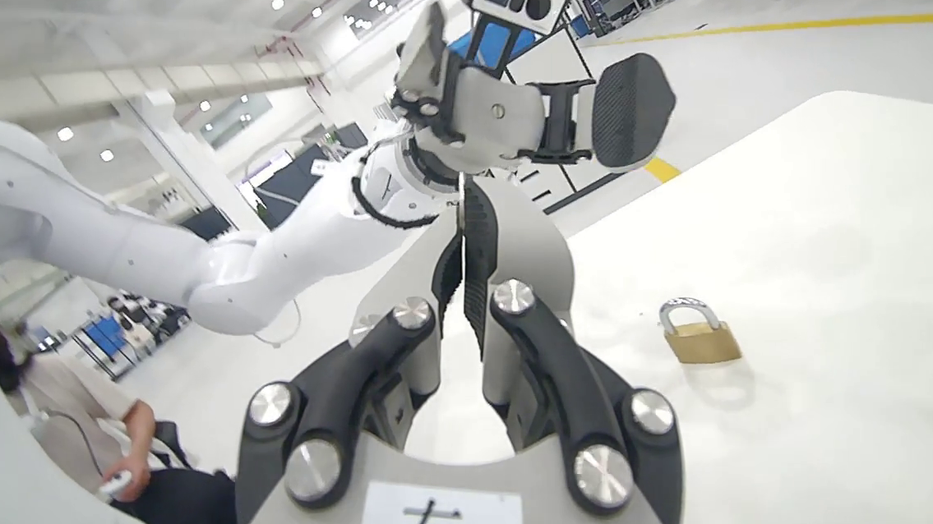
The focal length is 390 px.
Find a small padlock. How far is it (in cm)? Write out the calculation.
Position in the image: (696, 342)
Opposite edges: (670, 346), (720, 321)
Span in the image = sqrt((720 - 670)^2 + (346 - 321)^2) = 56 px
True span ≈ 4.1 cm
Distance = focal length * true span / span in the image = 390 * 4.1 / 56 = 28.6 cm
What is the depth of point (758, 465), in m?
0.217
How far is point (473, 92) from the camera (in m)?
0.214
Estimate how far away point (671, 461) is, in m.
0.062
